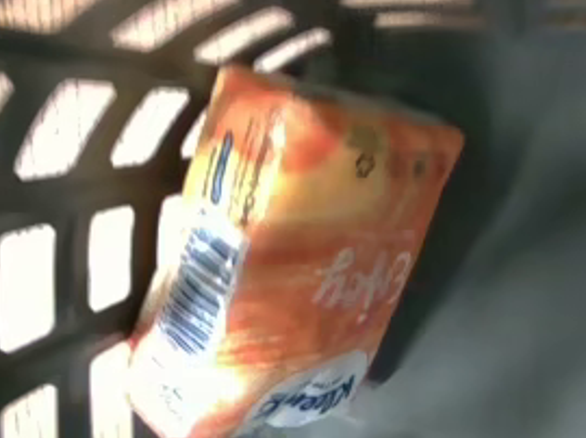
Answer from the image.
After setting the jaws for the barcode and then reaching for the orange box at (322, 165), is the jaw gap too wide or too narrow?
Too narrow.
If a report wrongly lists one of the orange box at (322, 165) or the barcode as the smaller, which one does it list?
The orange box.
